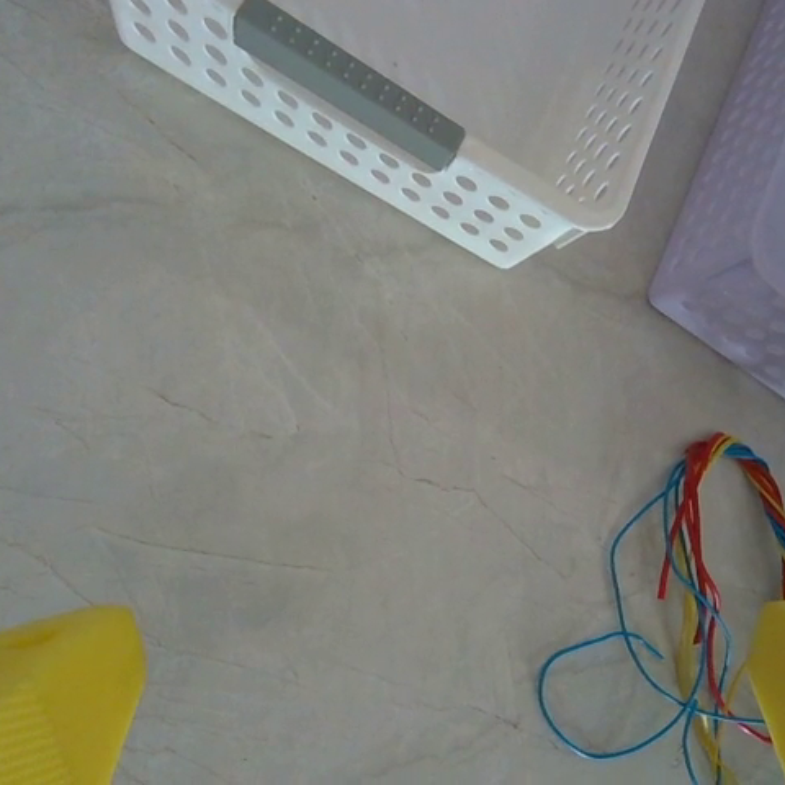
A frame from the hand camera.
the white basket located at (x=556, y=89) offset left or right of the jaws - 2.4 inches to the right
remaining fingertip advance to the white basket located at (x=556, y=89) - 11.7 inches
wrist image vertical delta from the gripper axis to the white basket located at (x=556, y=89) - 2.7 inches up
